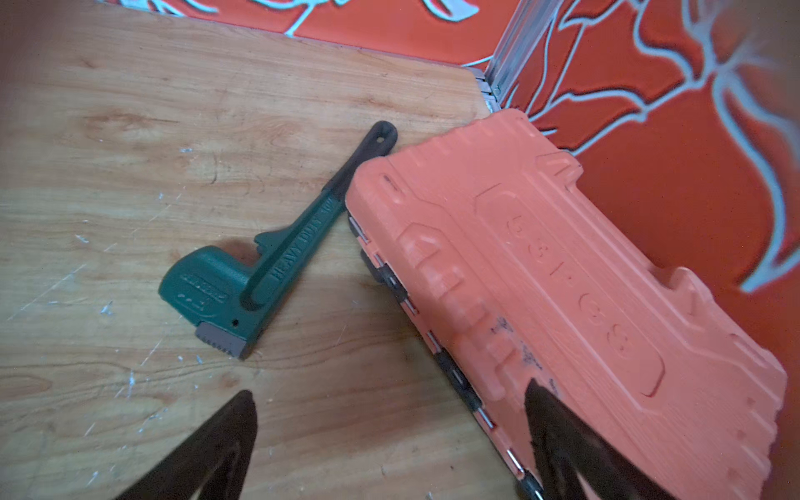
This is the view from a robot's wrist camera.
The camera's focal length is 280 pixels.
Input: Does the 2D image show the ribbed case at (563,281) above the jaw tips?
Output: yes
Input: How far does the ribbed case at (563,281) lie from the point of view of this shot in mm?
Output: 178
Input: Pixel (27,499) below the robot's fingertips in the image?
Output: yes
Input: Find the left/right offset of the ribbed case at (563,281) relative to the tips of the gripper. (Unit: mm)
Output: 108 to the right
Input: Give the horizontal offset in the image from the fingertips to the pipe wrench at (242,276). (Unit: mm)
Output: 89 to the left
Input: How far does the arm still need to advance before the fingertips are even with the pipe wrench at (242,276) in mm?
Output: 76
